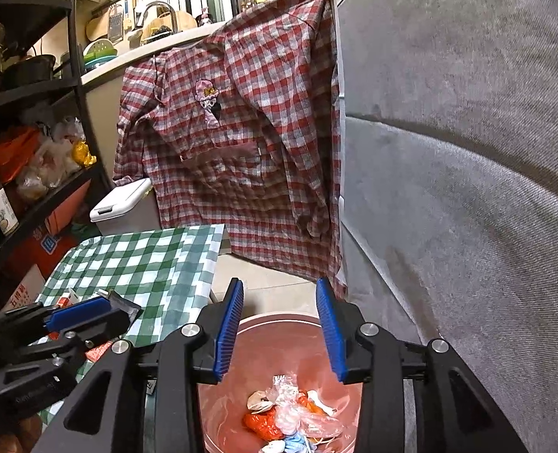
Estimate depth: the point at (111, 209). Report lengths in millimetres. I'd estimate 627 millimetres.
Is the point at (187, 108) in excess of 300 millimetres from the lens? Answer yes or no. Yes
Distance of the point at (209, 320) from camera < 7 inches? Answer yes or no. Yes
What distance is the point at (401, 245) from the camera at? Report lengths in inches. About 9.4 inches from the camera.
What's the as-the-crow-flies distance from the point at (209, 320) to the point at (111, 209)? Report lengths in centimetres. Approximately 74.1 centimetres.
